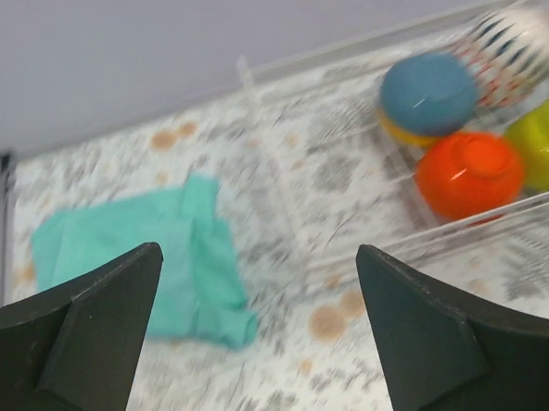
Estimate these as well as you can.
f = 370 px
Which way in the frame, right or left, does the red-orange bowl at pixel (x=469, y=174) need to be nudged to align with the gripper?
Left

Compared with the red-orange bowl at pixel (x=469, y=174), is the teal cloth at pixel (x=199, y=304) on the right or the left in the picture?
Left

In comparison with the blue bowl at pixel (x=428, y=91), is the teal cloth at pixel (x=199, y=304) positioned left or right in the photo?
Left

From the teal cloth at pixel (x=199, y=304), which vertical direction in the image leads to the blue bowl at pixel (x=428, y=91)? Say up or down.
Up

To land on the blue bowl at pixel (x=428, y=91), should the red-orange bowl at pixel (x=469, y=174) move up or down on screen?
Up

